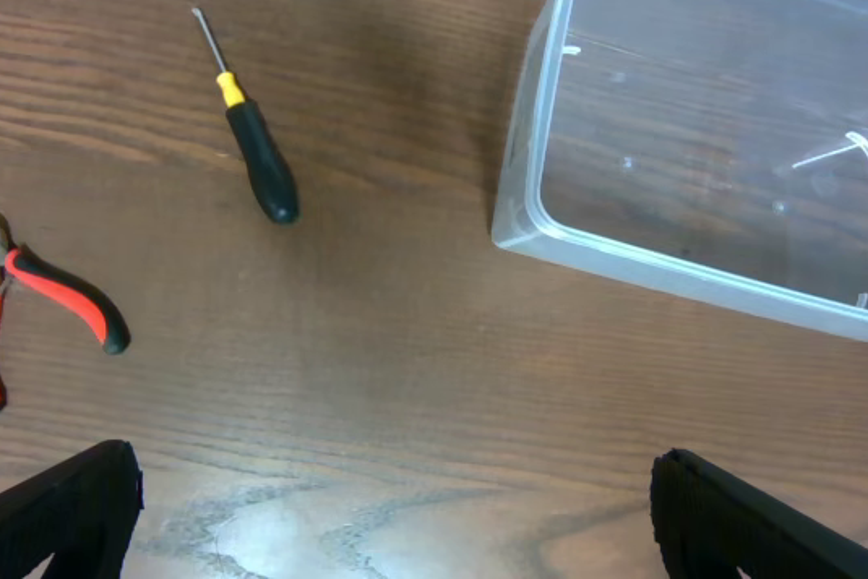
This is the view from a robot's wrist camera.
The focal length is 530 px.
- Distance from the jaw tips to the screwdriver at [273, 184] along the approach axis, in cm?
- 23.7 centimetres
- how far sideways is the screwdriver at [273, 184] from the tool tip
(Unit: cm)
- left by 7.4 centimetres
